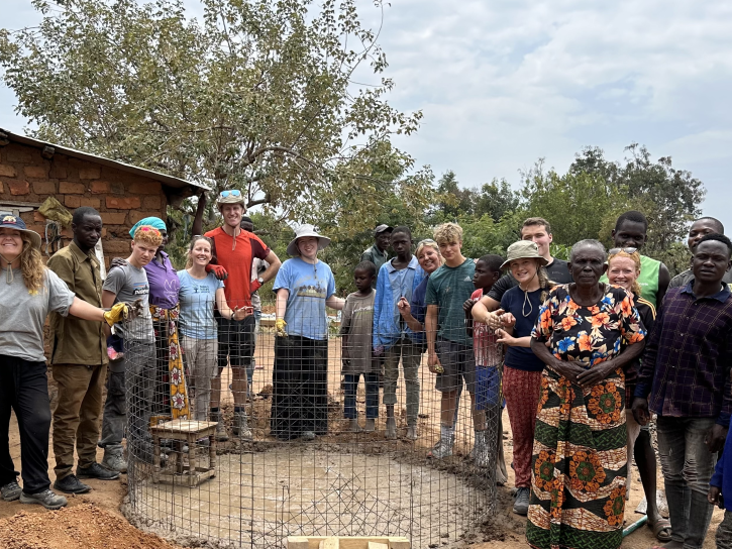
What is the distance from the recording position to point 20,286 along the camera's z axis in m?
4.24

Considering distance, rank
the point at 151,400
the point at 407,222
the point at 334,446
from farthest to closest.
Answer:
the point at 407,222, the point at 334,446, the point at 151,400

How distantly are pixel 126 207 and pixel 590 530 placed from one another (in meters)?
5.46

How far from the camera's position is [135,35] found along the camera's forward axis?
13.6 m

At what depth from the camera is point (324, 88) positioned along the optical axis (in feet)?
44.7

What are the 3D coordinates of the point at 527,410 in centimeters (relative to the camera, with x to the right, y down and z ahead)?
(106, 90, 456)

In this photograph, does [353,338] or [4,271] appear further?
[353,338]

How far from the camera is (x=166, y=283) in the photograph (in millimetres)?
5341

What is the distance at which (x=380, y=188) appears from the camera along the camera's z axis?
46.3 feet

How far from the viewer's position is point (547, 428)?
160 inches

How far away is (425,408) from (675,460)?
3704 mm

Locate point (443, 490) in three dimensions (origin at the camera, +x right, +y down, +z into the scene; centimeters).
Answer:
(58, 162, 514)

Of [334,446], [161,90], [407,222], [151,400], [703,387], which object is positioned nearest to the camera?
[703,387]

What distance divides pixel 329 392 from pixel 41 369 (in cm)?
312

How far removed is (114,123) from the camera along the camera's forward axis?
13.7 m

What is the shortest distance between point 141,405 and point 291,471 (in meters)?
1.30

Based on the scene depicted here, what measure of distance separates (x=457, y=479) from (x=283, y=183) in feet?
30.5

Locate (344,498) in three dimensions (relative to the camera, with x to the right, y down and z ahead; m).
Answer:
(-0.15, 1.61, 4.89)

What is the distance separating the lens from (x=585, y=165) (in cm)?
3946

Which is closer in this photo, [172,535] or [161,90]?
[172,535]

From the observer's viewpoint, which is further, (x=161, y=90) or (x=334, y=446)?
(x=161, y=90)

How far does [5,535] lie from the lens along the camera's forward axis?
10.5ft

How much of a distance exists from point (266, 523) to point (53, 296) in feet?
6.72
